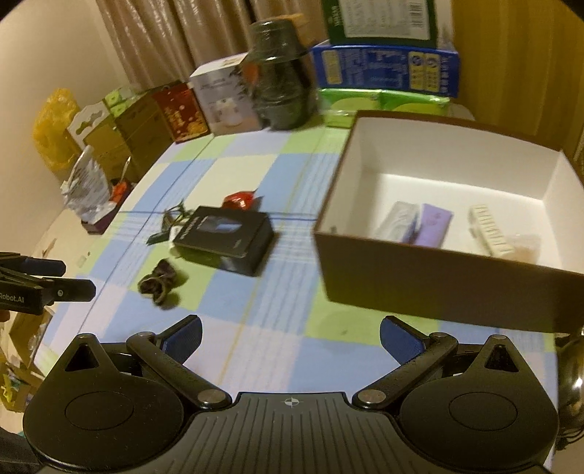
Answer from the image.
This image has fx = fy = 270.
Along the viewing direction, how far away is the black box located at x=225, y=239?
A: 5 centimeters
B: 18 centimeters
C: 35 centimeters
D: 10 centimeters
-> C
Is the purple tube located at x=433, y=225 or pixel x=387, y=188 the nearer one?
A: the purple tube located at x=433, y=225
B: pixel x=387, y=188
-> A
What's the z-distance of pixel x=185, y=28 from the camera?
A: 109 centimeters
B: 53 centimeters
-> A
Find the distance between pixel x=164, y=266 and the camera.
A: 11 centimeters
B: 20 centimeters
C: 6 centimeters
D: 35 centimeters
-> D
I'm wondering how far pixel x=185, y=28 is from the dark hair scrunchie located at x=160, y=283.
A: 160 centimeters
B: 93 centimeters
-> A
Checking: how far is the dark hair scrunchie located at x=160, y=283 from my camera right now?
A: 33 centimeters
B: 135 centimeters
C: 52 centimeters
D: 84 centimeters
-> A
how far the red packet located at x=239, y=199 from the black box located at x=225, y=239
A: 5 centimeters
B: 10 centimeters
-> B
